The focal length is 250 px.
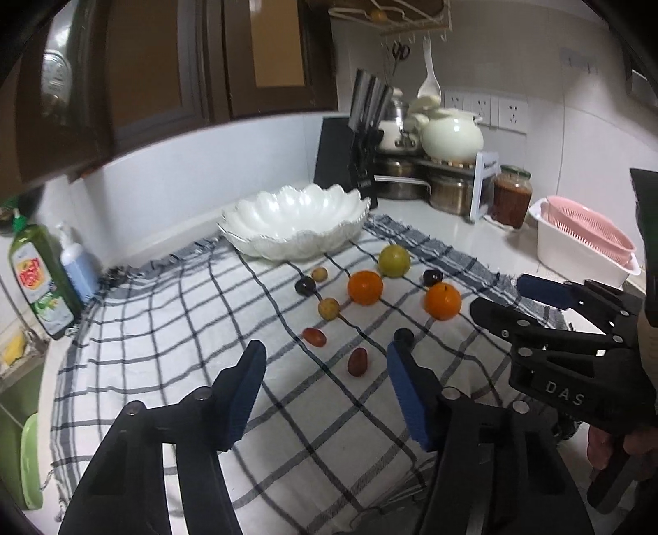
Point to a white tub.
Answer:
[584, 243]

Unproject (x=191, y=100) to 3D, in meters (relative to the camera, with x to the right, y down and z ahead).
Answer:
(-0.357, -0.476, 0.474)

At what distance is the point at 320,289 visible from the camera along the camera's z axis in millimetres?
352

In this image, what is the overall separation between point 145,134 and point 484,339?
80.2cm

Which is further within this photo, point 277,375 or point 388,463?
point 277,375

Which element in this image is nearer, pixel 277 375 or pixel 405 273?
pixel 277 375

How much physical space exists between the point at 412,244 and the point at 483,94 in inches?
20.12

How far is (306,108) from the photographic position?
2.037 feet

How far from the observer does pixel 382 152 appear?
594 millimetres

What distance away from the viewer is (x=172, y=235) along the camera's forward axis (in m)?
0.48

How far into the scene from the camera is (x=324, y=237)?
0.37m

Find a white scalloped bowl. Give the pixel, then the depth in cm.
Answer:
(294, 222), 53.7 cm

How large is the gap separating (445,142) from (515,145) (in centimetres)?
24.4

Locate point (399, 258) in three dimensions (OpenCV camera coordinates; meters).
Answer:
(0.102, -0.029, 0.344)

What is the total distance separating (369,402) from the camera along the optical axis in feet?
0.68

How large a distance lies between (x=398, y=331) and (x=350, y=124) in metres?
0.42

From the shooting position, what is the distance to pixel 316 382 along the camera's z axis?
9.11 inches

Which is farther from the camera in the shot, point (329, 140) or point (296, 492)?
point (329, 140)

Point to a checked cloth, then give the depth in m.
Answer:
(165, 329), 0.301 m

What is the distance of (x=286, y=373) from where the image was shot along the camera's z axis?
0.24m

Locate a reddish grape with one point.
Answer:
[357, 361]
